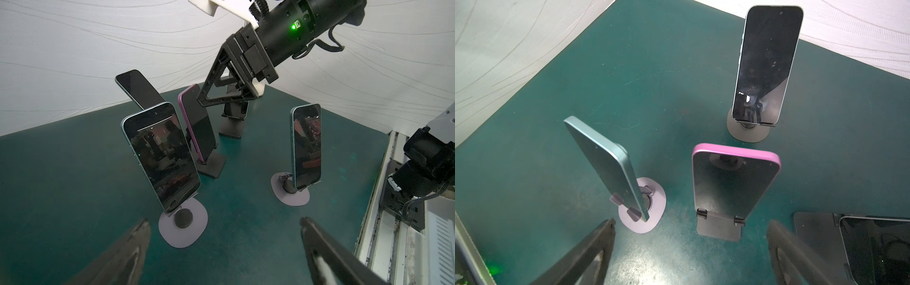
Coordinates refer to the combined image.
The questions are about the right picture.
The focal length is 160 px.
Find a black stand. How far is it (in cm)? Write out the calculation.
Position in the image: (718, 228)
Edges: (697, 220), (741, 231)
Span in pixels = sqrt((741 - 697)**2 + (231 - 220)**2) = 45 px
Actual span ~ 6.9 cm
Distance = focal length * actual span / span in pixels = 160 * 6.9 / 45 = 24.5 cm
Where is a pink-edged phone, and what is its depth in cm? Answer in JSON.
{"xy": [733, 182], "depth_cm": 15.4}
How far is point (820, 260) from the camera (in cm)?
6.5
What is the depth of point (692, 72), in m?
0.380
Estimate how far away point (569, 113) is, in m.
0.375
